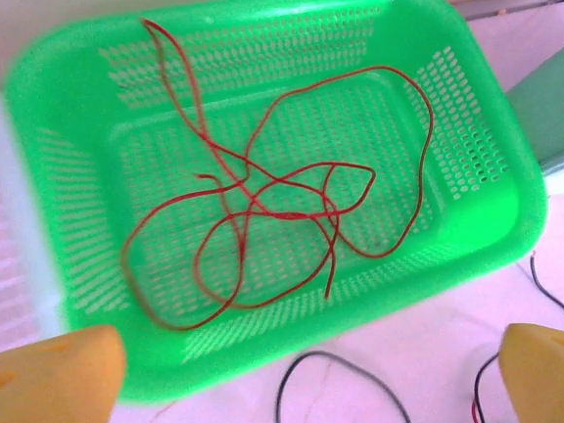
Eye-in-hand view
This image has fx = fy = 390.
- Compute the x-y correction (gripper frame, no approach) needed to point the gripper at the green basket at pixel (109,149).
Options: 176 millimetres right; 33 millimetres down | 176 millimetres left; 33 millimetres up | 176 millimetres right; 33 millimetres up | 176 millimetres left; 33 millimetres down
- 176 millimetres left; 33 millimetres down
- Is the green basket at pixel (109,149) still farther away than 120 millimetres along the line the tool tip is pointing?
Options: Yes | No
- Yes
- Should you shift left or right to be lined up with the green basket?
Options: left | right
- left
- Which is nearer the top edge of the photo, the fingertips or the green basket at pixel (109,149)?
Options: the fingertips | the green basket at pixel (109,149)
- the green basket at pixel (109,149)
